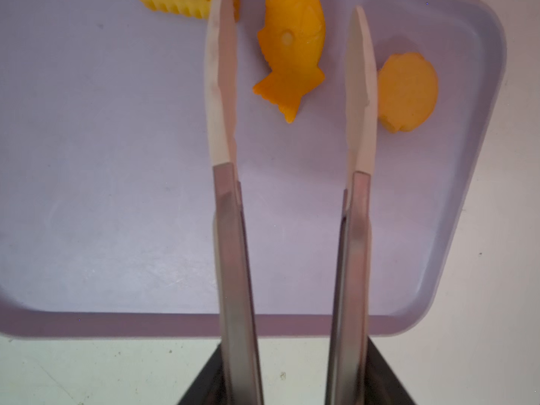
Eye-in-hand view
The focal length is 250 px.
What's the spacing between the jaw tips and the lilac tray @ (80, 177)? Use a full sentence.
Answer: The straight-line distance between the gripper tips and the lilac tray is 15.2 cm.
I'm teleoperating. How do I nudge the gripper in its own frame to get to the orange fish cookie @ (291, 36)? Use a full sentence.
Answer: For the jaws to reach the orange fish cookie @ (291, 36), they need to travel 0.6 cm left, 10.1 cm up and 9.3 cm forward.
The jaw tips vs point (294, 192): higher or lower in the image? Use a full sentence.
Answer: The jaw tips are lower in the image.
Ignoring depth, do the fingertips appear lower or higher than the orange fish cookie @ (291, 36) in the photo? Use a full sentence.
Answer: The fingertips are lower in the photo.
